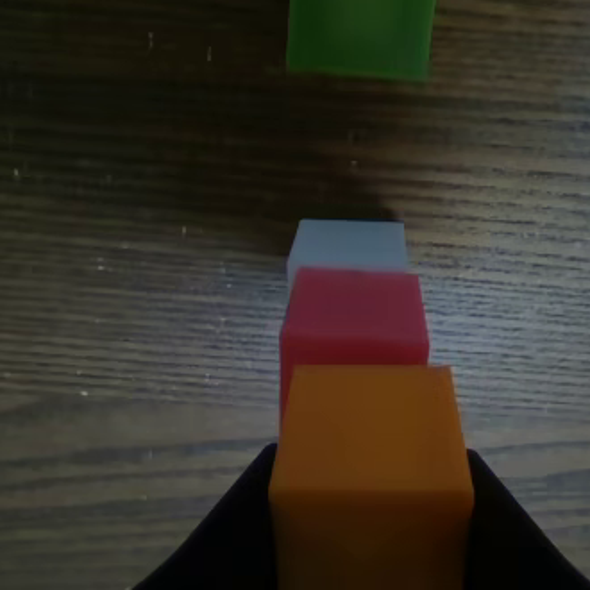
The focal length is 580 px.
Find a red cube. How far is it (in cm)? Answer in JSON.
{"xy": [353, 320], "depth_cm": 10.8}
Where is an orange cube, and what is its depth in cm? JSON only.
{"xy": [374, 465], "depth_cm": 7.8}
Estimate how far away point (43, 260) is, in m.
0.148
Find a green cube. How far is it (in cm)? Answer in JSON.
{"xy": [362, 11], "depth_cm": 10.0}
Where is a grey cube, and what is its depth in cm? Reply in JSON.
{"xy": [347, 245], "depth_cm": 13.2}
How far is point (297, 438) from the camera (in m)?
0.082
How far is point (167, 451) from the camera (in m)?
0.172
